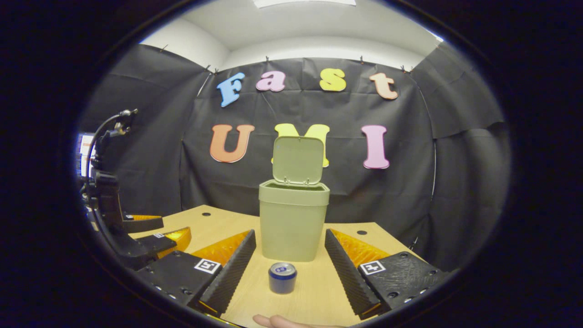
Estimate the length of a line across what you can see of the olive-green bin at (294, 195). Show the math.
Real size ~ 18.9 cm
Edge pixels: (259, 198), (328, 198)
Size in pixels = 328 - 259 = 69 px
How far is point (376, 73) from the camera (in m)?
0.742
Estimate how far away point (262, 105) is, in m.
0.927
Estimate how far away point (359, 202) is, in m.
0.788
